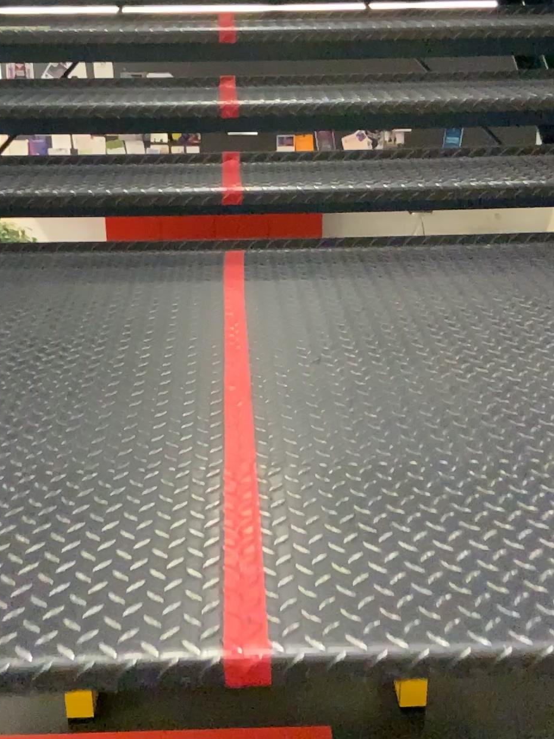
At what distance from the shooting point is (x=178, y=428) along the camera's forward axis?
148cm

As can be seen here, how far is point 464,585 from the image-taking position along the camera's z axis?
1114mm

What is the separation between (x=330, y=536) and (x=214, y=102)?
189 centimetres

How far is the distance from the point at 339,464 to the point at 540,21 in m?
2.14

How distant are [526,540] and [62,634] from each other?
0.57m

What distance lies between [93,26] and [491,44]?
4.06 feet

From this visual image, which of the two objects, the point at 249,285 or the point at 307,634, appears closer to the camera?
the point at 307,634

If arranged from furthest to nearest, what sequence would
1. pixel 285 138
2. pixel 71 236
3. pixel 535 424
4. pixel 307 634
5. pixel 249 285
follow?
pixel 285 138
pixel 71 236
pixel 249 285
pixel 535 424
pixel 307 634

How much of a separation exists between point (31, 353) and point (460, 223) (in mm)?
1214

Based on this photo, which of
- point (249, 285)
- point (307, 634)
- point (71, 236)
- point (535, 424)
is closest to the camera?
point (307, 634)

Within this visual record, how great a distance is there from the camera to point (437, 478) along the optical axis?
1.33 metres

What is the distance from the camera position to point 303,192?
8.18 ft

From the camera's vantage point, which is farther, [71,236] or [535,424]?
[71,236]

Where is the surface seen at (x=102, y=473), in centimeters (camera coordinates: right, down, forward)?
(-25, 15, 135)

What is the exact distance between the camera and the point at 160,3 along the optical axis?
3083 millimetres

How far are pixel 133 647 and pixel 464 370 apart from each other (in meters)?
0.86

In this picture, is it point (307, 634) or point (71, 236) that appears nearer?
point (307, 634)

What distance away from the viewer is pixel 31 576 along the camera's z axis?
1123 mm

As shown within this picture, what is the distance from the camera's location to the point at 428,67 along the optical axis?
9.50 feet

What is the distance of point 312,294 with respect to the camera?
2066mm

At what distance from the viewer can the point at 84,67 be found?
2833mm

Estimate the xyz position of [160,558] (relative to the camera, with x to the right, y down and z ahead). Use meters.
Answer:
(-0.14, 0.23, 1.16)

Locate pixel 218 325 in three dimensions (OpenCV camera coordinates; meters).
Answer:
(-0.12, -0.09, 1.90)
